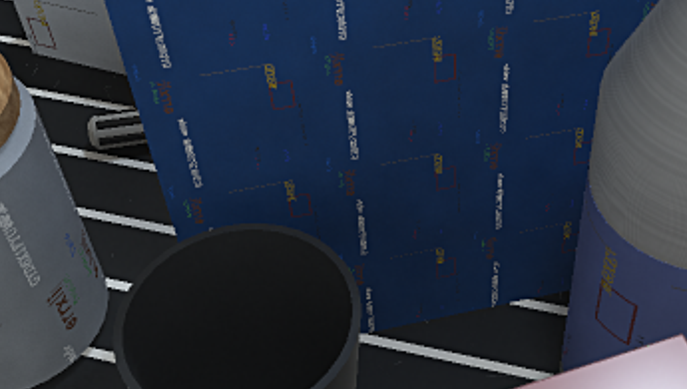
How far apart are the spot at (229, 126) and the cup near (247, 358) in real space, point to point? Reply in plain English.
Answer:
I get 0.103 m.
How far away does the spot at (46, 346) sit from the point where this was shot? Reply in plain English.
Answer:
Close to 0.456 m.
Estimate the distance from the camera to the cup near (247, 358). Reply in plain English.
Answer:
I'd say 0.419 m.
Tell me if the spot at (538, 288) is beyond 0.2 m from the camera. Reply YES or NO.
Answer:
YES
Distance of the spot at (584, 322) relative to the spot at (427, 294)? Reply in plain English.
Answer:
The distance is about 0.111 m.
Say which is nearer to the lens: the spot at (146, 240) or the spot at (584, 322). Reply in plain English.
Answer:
The nearer one is the spot at (584, 322).
